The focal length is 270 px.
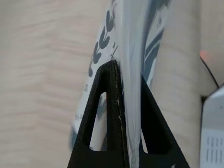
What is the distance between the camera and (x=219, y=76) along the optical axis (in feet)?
3.07

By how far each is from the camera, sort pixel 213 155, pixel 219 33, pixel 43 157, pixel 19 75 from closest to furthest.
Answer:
pixel 43 157, pixel 19 75, pixel 213 155, pixel 219 33

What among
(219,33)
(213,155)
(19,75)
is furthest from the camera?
(219,33)

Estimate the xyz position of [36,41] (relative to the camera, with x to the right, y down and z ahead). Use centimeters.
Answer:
(-7.5, -4.2, 26.3)

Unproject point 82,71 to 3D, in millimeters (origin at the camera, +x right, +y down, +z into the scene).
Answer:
(-26, -11, 237)

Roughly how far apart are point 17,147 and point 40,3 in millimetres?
147

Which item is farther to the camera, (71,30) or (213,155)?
(213,155)

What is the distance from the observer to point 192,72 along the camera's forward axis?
0.23m

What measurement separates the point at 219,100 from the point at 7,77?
552mm

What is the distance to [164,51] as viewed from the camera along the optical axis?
0.734 ft

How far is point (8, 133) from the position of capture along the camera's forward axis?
0.775ft

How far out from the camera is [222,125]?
2.162ft

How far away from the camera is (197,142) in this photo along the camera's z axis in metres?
0.21

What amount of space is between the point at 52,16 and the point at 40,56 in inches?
1.74

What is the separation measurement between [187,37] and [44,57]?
0.13m

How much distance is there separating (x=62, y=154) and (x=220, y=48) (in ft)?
2.87

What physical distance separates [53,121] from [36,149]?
2.7 cm

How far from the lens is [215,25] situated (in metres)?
0.99

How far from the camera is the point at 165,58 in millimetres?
222

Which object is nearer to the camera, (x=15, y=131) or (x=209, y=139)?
(x=15, y=131)

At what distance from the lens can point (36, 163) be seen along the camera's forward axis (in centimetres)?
21.9

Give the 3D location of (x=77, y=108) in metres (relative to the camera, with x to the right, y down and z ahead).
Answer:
(-0.029, 0.021, 0.226)

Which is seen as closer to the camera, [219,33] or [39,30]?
[39,30]
